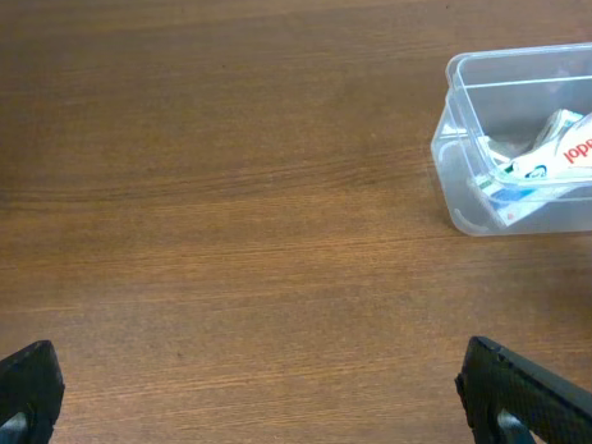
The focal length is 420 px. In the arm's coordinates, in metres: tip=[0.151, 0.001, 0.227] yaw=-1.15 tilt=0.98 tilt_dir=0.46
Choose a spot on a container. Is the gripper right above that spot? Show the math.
Container: pixel (514, 85)
Spot straight below the gripper: (280, 425)
Gap right in the picture ≈ 0.210 m
Gap up in the picture ≈ 0.262 m
Picture right, in the arm's axes = (cos(yaw), sin(yaw)) = (cos(-1.15), sin(-1.15)) = (0.408, -0.913)
Picture up, in the arm's axes = (-sin(yaw), cos(yaw)) = (0.913, 0.408)
Move = gap right × picture right + gap up × picture up = 0.210 × (0.408, -0.913) + 0.262 × (0.913, 0.408) = (0.325, -0.085) m
New position = tip + move = (0.151, 0.001) + (0.325, -0.085) = (0.476, -0.084) m
Distance to move = √(0.325² + (-0.085)²) = 0.336 m
Lined up (within 0.02 m)? 0.336 ≥ 0.02, so no
